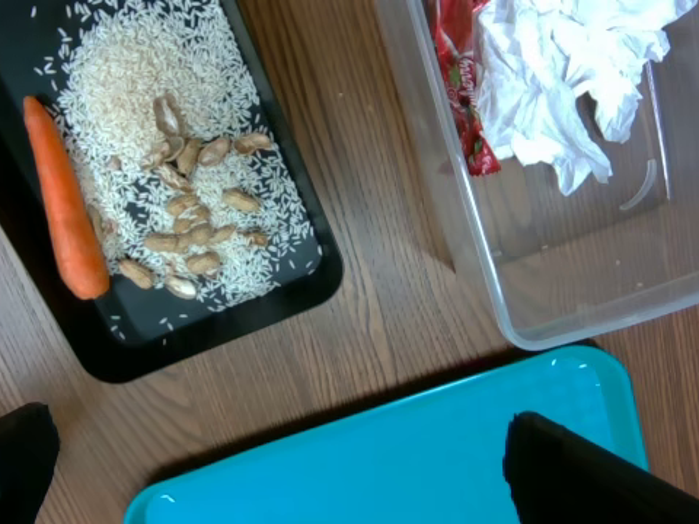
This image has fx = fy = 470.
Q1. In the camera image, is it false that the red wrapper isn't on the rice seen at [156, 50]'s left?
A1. No

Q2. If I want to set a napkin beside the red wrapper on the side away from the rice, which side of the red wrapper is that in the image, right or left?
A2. Right

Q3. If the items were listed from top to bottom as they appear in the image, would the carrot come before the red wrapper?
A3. No

